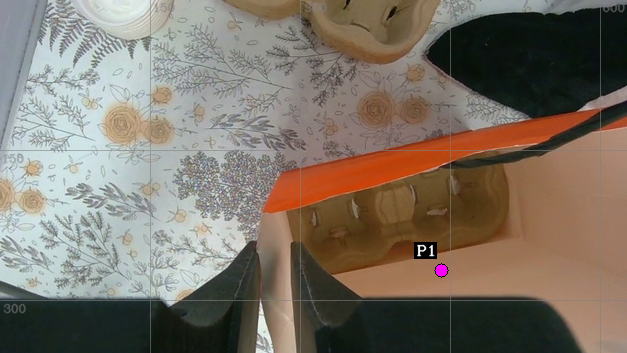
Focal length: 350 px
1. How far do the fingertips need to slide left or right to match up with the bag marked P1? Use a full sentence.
The sideways correction needed to align the end effector with the bag marked P1 is 5.8 inches right.
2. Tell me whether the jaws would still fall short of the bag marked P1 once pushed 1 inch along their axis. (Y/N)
Y.
